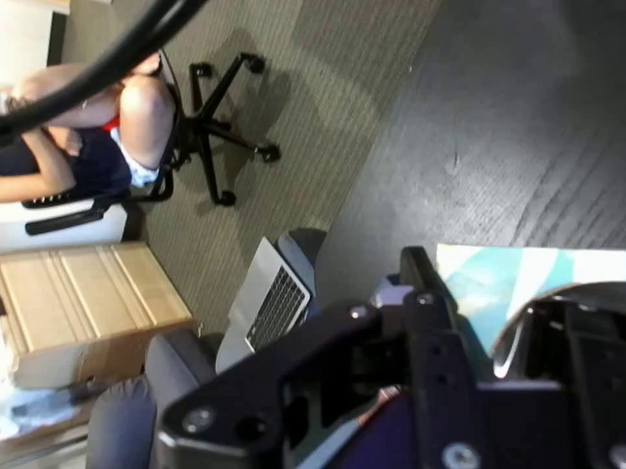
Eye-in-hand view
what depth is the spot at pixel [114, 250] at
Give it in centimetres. The z-distance from the camera to the spot at pixel [114, 250] is 272.9 centimetres.
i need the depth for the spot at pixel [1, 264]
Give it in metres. The depth of the spot at pixel [1, 264] is 2.415 metres.
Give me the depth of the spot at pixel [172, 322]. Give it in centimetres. From the lens, the spot at pixel [172, 322] is about 241.8 centimetres away.
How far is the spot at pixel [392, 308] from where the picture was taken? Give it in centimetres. In this image, the depth of the spot at pixel [392, 308] is roughly 12.9 centimetres.
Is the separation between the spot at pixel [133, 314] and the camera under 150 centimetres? no
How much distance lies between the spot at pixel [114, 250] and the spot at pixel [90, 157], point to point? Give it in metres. The 3D distance between the spot at pixel [114, 250] and the spot at pixel [90, 157] comes to 1.165 metres.
